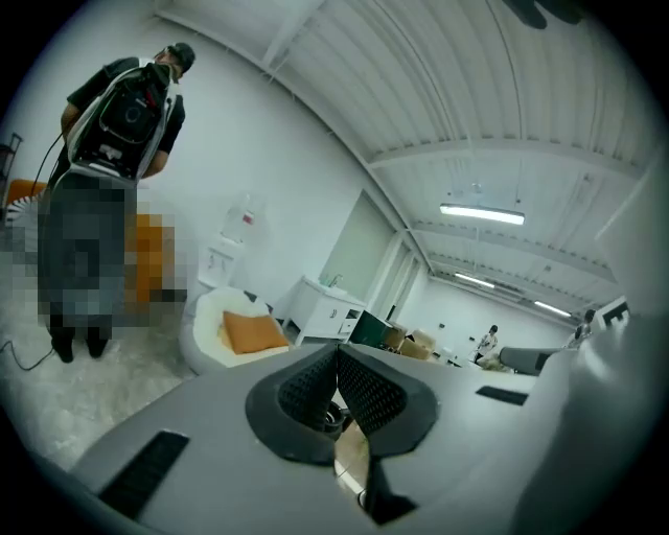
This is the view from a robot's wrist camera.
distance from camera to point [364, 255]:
2.74 meters.
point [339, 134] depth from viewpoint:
1.60 meters.
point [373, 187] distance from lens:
2.37 meters.
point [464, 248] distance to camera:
2.75 meters.
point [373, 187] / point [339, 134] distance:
1.03 meters.
